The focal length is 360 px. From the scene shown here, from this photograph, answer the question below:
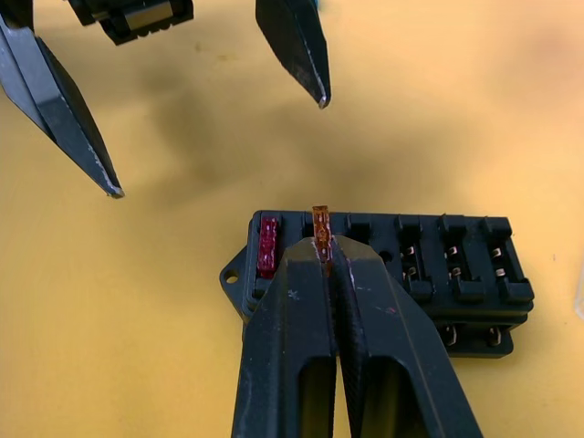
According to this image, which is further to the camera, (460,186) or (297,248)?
(460,186)

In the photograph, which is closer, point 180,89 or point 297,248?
point 297,248

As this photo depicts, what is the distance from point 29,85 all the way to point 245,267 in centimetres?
8.3

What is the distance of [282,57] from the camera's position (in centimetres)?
14.5

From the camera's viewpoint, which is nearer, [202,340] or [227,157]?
[202,340]

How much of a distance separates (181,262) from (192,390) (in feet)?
0.157

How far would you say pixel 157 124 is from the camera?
183 millimetres

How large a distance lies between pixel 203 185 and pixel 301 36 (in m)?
0.077

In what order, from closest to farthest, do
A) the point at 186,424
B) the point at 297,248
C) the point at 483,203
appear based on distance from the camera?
the point at 297,248
the point at 186,424
the point at 483,203

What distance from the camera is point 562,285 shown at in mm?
143

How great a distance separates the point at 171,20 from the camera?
14.2cm

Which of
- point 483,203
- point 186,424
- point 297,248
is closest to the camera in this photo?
point 297,248

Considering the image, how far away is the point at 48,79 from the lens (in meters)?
0.100

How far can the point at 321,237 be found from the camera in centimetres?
10.0

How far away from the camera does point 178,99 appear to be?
0.192m

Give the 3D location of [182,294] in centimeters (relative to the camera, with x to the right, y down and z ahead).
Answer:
(-4.1, 3.0, 13.6)

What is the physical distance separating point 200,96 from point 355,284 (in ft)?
0.523

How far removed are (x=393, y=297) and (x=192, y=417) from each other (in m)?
0.085

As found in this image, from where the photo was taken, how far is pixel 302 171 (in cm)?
17.2

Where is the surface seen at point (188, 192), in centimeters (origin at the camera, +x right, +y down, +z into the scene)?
(-4.6, -1.1, 16.2)

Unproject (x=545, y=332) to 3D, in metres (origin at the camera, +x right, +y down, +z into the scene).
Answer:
(0.097, 0.044, 0.133)

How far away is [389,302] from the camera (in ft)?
0.219

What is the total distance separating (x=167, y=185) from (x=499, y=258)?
140mm
